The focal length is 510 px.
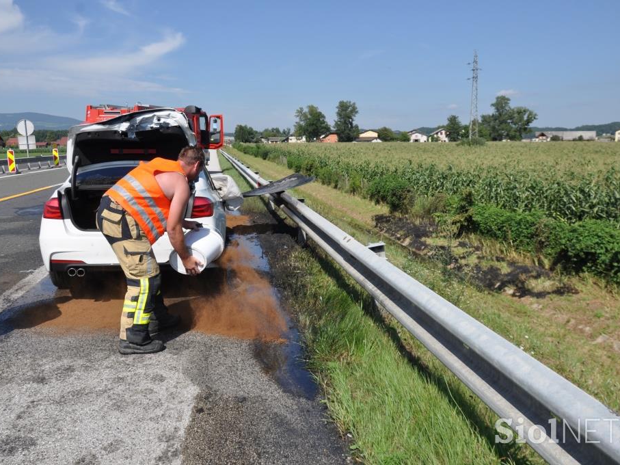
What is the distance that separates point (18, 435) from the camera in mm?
2864

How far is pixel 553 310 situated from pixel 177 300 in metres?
4.16

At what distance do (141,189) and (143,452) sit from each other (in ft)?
6.68

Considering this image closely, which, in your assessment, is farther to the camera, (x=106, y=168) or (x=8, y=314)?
(x=106, y=168)

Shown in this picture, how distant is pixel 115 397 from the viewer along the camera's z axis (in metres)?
3.32

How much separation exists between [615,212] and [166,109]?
21.9ft

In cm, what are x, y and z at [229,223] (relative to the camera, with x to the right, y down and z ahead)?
(-166, -18, 1051)

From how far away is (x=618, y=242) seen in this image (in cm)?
607

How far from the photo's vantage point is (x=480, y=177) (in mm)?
12279

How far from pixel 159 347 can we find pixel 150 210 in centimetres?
110

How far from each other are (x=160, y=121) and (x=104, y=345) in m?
2.80

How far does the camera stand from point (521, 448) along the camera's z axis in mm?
2675

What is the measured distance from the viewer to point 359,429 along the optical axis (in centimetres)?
291

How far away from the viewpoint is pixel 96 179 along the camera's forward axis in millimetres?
5966

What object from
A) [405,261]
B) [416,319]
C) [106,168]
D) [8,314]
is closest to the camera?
[416,319]

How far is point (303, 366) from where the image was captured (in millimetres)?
3883

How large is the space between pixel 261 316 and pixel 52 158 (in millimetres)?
37336

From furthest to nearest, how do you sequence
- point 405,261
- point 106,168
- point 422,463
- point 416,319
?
point 405,261 → point 106,168 → point 416,319 → point 422,463

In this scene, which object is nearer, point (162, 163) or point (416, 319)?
point (416, 319)

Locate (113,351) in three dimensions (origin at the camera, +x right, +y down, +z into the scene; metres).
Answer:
(-1.59, 0.96, 4.09)

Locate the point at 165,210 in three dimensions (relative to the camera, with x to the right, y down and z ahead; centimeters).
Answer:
(-118, -18, 415)

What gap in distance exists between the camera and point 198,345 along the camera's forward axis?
13.9 feet

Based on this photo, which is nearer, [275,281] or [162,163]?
[162,163]
